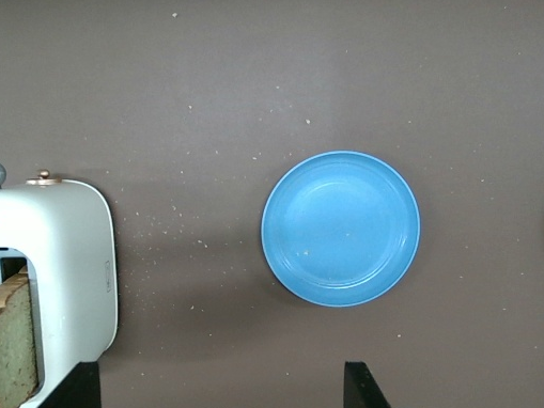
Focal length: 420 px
Question: What is the forward (approach-axis) distance from the jaw tips to the blue plate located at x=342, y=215?
(1) 37.2 centimetres
(2) 20.8 centimetres
(3) 118.7 centimetres
(4) 66.4 centimetres
Answer: 1

Question: Which ways, and how much each, should the gripper shift so its fingertips land on the white toaster?
(1) left: 17.6 centimetres, up: 3.3 centimetres, forward: 21.9 centimetres
(2) left: 17.6 centimetres, down: 3.3 centimetres, forward: 21.9 centimetres
(3) right: 17.6 centimetres, up: 3.3 centimetres, forward: 21.9 centimetres
(4) right: 17.6 centimetres, down: 3.3 centimetres, forward: 21.9 centimetres
Answer: 1

Question: In the wrist camera image, what side-to-side and up-down translation aligns the tool tip with the blue plate?
(1) right: 12.9 centimetres, down: 2.8 centimetres
(2) left: 12.9 centimetres, down: 2.8 centimetres
(3) left: 12.9 centimetres, up: 2.8 centimetres
(4) right: 12.9 centimetres, up: 2.8 centimetres
Answer: 4

